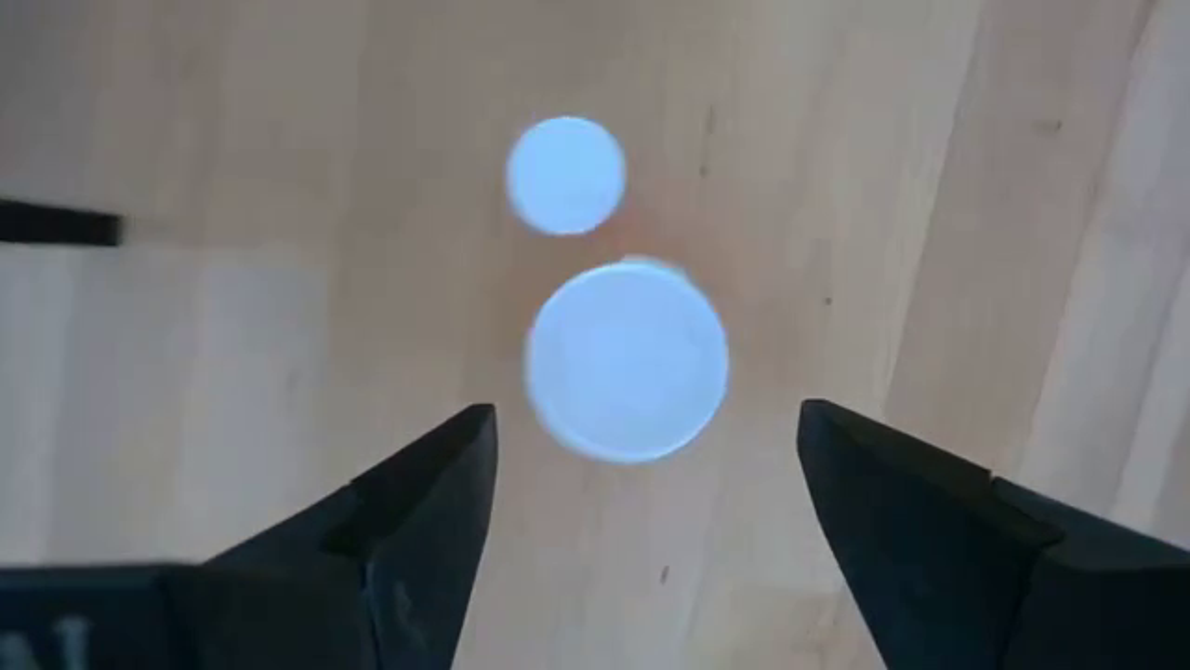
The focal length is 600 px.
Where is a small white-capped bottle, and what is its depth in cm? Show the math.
Position in the image: (566, 175)
Opposite edges: (506, 175), (625, 175)
Span in pixels = 625 - 506 = 119 px
True span: about 2.7 cm
Distance from the camera = focal length * true span / span in pixels = 600 * 2.7 / 119 = 13.6 cm
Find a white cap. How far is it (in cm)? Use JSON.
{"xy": [625, 360], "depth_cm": 13.7}
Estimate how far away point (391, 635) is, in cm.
6.7
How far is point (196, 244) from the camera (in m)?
0.205
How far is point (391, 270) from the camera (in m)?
0.203
